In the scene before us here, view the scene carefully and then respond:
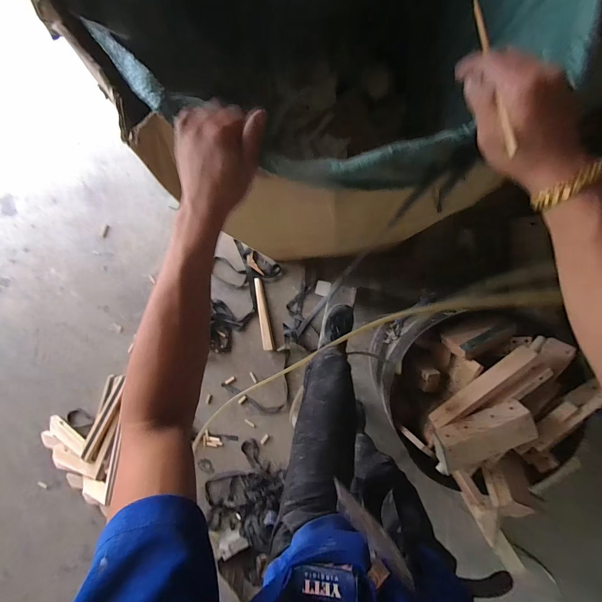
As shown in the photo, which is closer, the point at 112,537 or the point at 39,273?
the point at 112,537

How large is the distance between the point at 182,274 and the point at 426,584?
21.08 inches

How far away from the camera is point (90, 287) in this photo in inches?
56.67

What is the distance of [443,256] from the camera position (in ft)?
4.29

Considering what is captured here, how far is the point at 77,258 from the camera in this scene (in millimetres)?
1445

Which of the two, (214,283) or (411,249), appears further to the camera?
(214,283)

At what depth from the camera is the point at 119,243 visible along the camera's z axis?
1.41 m

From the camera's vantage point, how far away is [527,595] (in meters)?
1.33

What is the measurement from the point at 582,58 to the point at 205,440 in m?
1.65

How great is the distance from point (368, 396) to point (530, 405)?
66.6 centimetres

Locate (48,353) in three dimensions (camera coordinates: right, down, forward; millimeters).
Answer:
(-1290, 267, 1513)

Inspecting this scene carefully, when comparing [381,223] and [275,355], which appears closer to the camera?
[381,223]

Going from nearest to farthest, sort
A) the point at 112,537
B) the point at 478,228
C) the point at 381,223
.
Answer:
the point at 112,537
the point at 381,223
the point at 478,228

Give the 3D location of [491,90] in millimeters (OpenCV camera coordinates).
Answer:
(167, -185, 259)

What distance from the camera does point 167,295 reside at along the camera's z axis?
290 millimetres

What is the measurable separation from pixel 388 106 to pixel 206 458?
163.9 centimetres

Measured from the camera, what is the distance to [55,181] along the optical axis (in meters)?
1.42

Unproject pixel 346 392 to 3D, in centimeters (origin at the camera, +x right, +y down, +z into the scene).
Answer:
(9.1, 18.4, 59.2)

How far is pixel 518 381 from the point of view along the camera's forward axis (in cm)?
75.6

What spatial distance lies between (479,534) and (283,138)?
176.5 centimetres

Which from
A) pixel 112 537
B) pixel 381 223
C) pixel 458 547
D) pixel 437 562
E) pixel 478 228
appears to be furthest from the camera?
pixel 458 547

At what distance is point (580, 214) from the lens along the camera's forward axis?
24.2 cm

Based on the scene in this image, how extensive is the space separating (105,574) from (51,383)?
1.84m
